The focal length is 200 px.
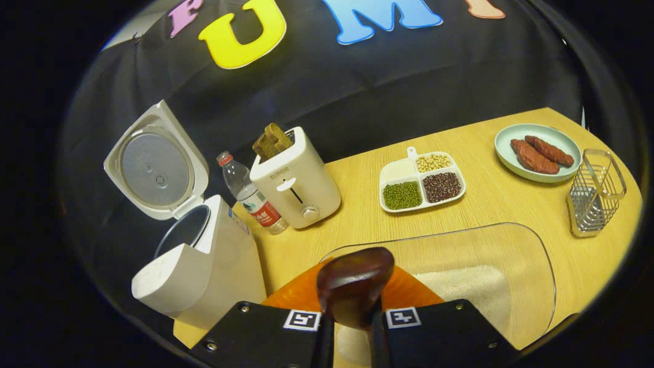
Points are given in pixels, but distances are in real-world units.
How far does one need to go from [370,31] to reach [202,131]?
0.70 m

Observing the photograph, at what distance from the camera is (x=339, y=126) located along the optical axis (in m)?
0.57

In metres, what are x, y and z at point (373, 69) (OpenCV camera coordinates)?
(0.120, -0.358, 0.449)

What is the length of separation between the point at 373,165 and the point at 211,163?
2.117ft

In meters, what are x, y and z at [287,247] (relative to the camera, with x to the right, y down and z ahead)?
(-0.079, 0.140, 0.365)

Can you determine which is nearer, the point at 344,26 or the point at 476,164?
the point at 476,164

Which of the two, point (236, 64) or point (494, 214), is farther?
point (236, 64)

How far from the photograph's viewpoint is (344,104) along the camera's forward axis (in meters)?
0.53

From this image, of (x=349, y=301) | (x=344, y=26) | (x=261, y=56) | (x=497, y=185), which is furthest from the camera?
(x=261, y=56)

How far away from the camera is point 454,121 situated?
48.7 centimetres

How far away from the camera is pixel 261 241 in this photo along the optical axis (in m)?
0.42

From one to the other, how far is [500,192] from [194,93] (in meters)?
0.94

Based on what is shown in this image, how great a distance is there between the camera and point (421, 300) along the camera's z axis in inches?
3.01

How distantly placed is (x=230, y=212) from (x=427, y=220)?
33.6 cm

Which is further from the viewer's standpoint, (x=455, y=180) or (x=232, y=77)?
(x=232, y=77)

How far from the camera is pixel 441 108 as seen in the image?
473mm

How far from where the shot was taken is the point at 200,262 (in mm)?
167

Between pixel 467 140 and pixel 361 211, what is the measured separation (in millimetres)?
330

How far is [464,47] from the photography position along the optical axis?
333 mm

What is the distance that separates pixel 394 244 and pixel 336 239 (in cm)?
10.4

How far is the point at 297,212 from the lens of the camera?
0.36m

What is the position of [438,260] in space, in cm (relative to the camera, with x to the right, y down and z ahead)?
(13.9, 11.4, 20.6)

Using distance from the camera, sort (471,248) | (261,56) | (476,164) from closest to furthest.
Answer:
1. (471,248)
2. (476,164)
3. (261,56)
